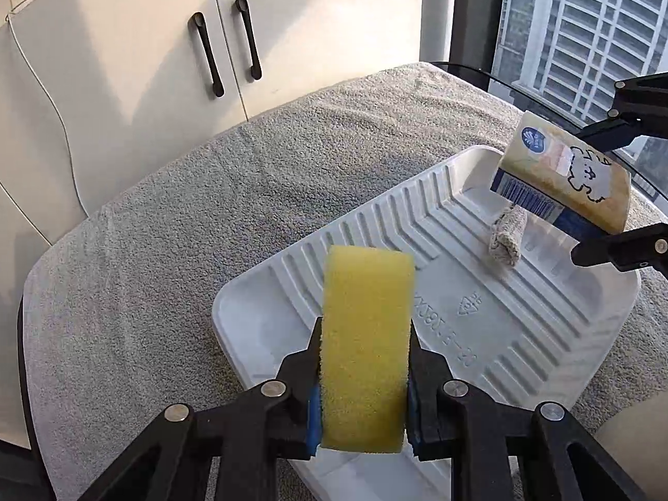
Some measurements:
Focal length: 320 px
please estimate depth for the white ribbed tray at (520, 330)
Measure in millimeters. It's about 198 mm away.
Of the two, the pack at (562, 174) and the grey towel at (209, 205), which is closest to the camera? The pack, I think.
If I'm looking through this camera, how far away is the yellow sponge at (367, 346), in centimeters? Around 9.0 cm.
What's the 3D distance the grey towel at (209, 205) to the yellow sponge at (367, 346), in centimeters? About 23.8 cm apart.
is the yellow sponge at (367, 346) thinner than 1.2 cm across No.
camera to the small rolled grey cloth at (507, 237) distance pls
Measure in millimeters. I'd say 218 mm.
